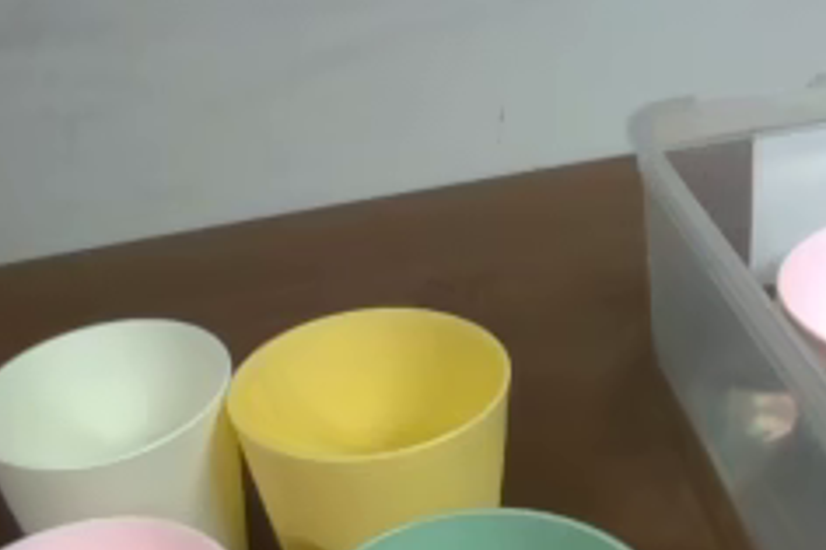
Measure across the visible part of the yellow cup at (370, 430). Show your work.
Physical size ≈ 7.5 cm
Endpoints: (253, 477), (510, 375)
Size in pixels = √((510 - 253)² + (477 - 375)²) = 277 px
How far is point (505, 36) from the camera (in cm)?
58.4
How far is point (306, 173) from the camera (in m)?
0.61
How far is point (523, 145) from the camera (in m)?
0.62
